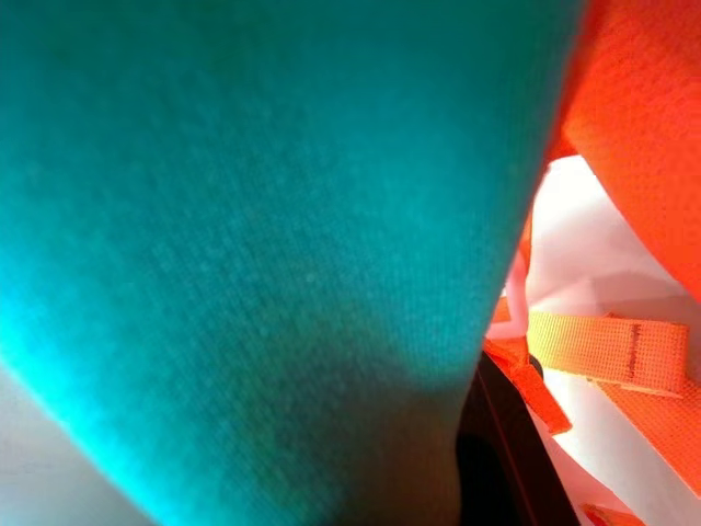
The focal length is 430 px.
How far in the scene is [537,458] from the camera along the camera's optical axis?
0.065 meters

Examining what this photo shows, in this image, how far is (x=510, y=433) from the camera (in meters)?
0.066

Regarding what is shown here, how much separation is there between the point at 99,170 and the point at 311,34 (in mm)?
28

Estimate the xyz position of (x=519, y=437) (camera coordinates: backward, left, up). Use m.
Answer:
(-0.066, -0.027, -0.027)

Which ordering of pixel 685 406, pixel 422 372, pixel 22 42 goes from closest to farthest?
pixel 22 42 → pixel 422 372 → pixel 685 406

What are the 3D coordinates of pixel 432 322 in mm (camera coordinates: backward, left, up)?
(-58, -12, -8)

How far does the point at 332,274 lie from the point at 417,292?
1.2cm

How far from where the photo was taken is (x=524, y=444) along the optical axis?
0.216 ft

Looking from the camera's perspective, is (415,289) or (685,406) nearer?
(415,289)

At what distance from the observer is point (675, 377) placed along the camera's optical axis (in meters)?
0.152

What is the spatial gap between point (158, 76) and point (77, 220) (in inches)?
0.69

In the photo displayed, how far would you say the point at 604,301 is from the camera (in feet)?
0.562

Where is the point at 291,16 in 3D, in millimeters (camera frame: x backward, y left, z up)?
(-48, 6, 27)

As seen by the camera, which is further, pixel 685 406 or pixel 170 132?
pixel 685 406

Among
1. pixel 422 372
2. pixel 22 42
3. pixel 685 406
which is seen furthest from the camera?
pixel 685 406

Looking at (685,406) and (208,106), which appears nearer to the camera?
(208,106)

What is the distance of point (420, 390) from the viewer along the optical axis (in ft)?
0.197

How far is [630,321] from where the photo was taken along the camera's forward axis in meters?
0.163

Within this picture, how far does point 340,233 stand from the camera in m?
0.053

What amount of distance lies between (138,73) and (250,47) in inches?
0.47

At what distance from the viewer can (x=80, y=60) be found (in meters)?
0.042
